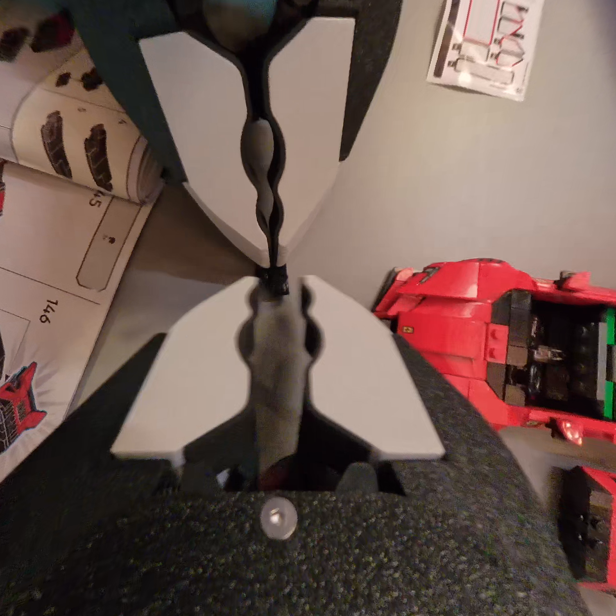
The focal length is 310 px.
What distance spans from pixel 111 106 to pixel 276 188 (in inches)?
4.01

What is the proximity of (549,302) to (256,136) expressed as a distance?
0.558ft

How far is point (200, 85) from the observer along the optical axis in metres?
0.09

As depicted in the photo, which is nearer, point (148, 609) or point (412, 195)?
point (148, 609)

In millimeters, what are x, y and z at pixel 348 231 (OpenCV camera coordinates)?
(20, -40, 166)

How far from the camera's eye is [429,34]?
17.9cm

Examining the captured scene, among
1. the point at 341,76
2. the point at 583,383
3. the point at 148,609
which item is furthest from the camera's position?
the point at 583,383

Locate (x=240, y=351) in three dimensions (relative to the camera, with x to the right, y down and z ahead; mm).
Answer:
(-21, 13, 93)

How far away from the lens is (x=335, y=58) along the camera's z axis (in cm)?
9.6

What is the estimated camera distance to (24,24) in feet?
0.52

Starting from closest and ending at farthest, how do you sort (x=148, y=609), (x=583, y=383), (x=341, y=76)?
1. (x=148, y=609)
2. (x=341, y=76)
3. (x=583, y=383)

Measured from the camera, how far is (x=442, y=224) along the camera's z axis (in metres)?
0.17

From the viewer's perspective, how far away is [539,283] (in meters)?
0.14

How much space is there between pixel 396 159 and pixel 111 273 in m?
0.16

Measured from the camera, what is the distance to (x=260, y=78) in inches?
3.83

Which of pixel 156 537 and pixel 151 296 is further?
pixel 151 296

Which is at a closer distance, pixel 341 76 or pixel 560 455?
pixel 341 76

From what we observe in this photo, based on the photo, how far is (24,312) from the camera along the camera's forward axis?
15.1 centimetres

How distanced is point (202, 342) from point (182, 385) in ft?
0.05

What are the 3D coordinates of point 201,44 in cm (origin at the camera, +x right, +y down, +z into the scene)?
(-3.1, -7.5, 8.5)

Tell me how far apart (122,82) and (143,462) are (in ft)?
0.34

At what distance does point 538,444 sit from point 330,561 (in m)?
0.16

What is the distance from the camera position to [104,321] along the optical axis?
0.15 meters
